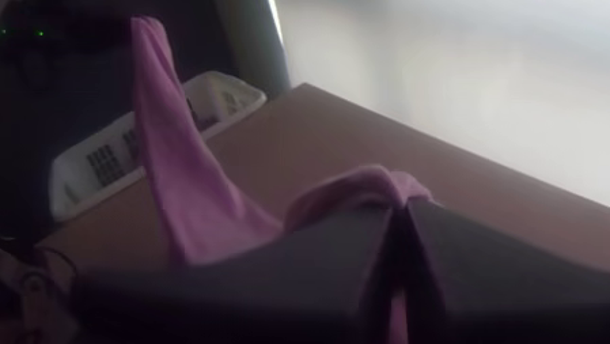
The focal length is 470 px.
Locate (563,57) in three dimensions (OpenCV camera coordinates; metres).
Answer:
(0.383, -0.163, 0.605)

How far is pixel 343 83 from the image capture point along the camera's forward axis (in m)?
1.214

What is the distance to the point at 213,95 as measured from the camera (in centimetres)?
131.9

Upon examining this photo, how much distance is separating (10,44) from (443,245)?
565mm

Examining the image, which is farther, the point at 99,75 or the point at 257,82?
the point at 257,82

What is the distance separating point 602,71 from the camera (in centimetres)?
55.6

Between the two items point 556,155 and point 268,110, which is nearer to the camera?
point 556,155

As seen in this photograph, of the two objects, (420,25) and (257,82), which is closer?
(420,25)

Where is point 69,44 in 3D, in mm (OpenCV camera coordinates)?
(-279, -131, 480)

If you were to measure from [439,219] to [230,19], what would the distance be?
1796 mm

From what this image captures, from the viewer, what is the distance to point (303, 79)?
1.411 meters

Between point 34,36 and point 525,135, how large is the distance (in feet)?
2.536

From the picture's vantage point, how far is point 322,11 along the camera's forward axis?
111.5 centimetres

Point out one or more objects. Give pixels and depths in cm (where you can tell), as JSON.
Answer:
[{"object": "shirt", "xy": [193, 167]}, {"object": "white basket", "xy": [97, 162], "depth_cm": 123.7}]

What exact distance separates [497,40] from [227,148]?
547mm

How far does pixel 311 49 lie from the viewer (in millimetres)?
1269

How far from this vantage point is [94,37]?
48.8 centimetres

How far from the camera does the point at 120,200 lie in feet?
2.925
